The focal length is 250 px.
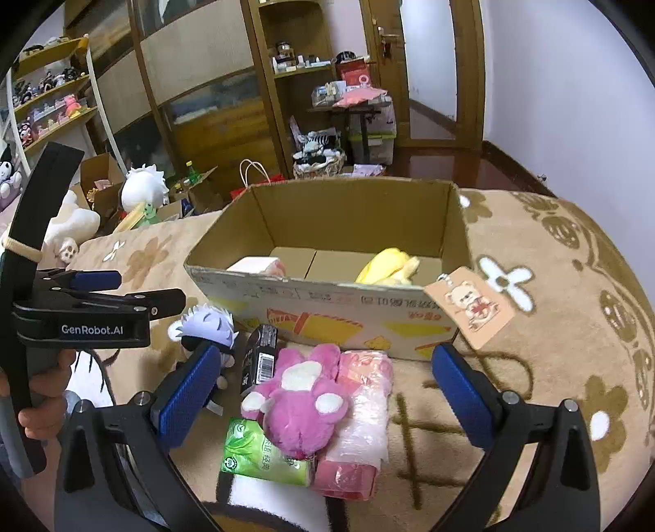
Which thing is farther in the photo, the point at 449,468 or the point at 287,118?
the point at 287,118

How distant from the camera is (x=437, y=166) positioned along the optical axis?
150.9 centimetres

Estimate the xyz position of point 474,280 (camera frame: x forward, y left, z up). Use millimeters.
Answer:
(140, -93, -6)

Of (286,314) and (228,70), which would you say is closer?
(286,314)

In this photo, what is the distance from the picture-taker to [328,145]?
4.144 ft

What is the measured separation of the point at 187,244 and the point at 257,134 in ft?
3.53

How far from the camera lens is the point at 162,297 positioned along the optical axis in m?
0.14

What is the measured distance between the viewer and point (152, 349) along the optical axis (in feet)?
0.90

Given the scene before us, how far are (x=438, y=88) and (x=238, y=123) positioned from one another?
4.818ft

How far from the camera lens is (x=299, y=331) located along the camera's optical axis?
23.4 cm

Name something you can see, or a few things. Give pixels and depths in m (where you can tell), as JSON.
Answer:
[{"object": "arched shelf niche", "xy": [295, 37]}, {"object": "tall wooden cabinet", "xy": [204, 107], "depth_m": 1.111}, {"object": "wooden door", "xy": [387, 61], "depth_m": 1.256}]

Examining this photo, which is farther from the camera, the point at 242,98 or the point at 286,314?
the point at 242,98

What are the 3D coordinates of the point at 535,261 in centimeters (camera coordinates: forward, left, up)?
(25.6, -28.4, 1.3)

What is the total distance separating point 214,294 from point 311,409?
146 mm

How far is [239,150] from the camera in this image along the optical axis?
130.2 centimetres

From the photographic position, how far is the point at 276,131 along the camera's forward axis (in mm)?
1157

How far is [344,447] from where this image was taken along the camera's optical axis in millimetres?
159

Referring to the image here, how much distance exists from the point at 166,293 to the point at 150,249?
416 mm
